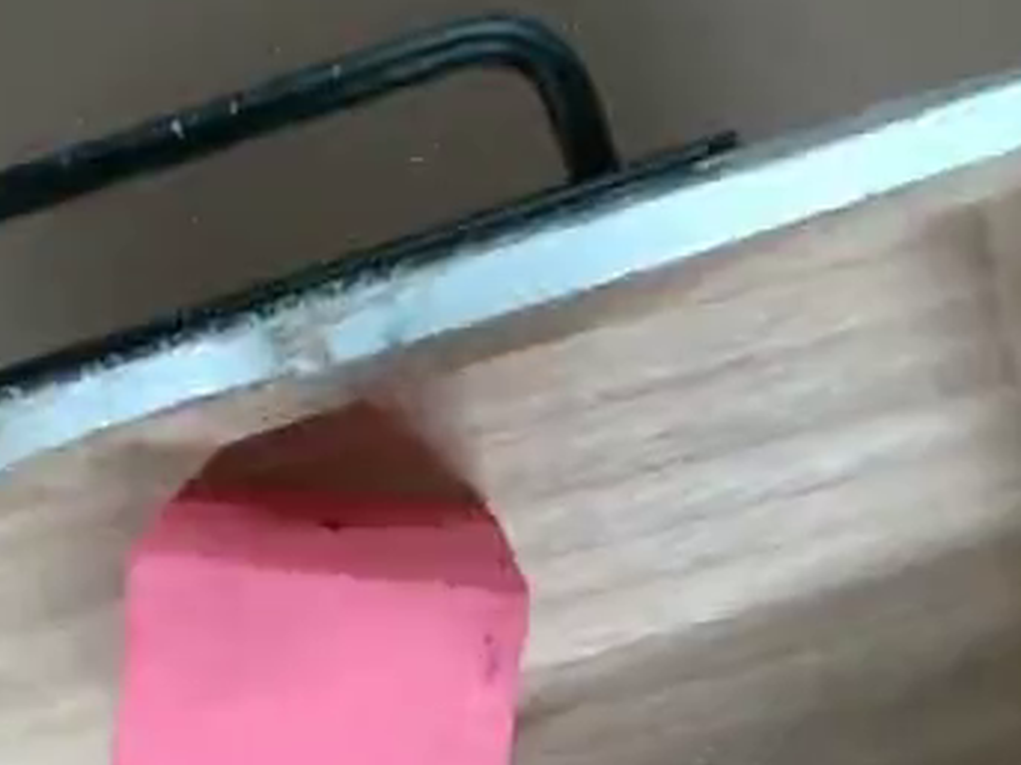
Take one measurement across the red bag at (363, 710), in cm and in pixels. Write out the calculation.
Actual span ≈ 5.8 cm
Edges: (121, 689), (512, 724)
Span in the image = √((512 − 121)² + (724 − 689)²) = 393 px
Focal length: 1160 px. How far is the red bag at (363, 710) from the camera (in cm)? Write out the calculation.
Depth = focal length × actual span / span in the image = 1160 × 5.8 / 393 = 17.1 cm
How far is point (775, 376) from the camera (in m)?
0.225
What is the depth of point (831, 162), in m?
0.150
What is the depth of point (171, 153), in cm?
18.1
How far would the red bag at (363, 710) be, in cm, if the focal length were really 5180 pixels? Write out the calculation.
Depth = focal length × actual span / span in the image = 5180 × 5.8 / 393 = 76.4 cm
